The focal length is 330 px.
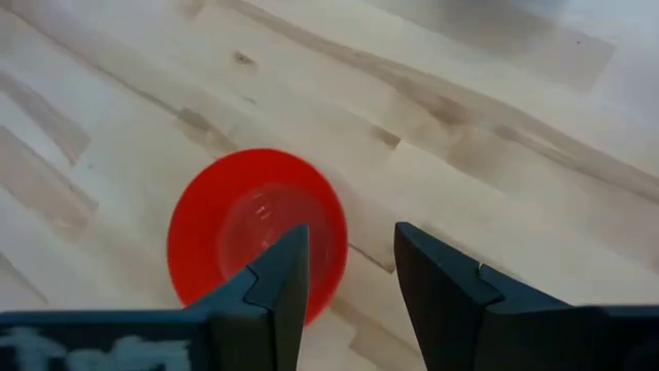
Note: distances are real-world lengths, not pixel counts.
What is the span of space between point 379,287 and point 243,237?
10.3 centimetres

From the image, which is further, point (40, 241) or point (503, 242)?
point (40, 241)

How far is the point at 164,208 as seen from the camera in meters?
0.275

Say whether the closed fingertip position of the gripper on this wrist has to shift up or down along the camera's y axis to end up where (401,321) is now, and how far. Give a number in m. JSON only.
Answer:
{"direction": "down", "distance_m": 0.074}

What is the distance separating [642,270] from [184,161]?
1.085 feet

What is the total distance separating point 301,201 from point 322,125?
2.54 inches

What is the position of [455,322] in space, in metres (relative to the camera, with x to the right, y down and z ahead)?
(0.027, 0.029, 0.070)

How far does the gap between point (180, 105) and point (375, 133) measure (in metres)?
0.171

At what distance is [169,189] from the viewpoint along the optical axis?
10.94 inches

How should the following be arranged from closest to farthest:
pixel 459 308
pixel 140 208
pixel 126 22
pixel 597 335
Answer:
pixel 597 335 < pixel 459 308 < pixel 140 208 < pixel 126 22

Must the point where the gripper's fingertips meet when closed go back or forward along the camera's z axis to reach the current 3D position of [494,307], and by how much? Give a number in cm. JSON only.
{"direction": "back", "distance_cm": 5.0}

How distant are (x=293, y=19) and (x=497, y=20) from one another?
0.164 meters

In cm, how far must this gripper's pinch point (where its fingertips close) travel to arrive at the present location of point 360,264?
13.4

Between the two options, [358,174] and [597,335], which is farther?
[358,174]

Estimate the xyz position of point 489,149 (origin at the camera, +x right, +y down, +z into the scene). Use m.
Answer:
(0.114, -0.024, 0.237)

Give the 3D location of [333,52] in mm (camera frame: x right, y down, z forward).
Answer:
(4, -108, 275)

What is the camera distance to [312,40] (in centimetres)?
28.0

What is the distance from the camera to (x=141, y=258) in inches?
10.64

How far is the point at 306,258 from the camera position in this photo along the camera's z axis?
90 millimetres

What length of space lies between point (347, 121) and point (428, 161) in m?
0.069

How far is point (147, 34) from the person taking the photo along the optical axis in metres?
0.315

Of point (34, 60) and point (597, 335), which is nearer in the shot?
point (597, 335)

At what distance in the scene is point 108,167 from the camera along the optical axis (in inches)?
11.55

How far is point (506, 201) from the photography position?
0.228 m

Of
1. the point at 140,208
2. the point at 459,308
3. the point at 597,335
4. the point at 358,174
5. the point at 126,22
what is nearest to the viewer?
the point at 597,335

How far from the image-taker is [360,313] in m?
0.231

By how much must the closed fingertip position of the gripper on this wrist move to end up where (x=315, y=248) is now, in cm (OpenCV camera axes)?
(-1.9, 2.6, 11.9)
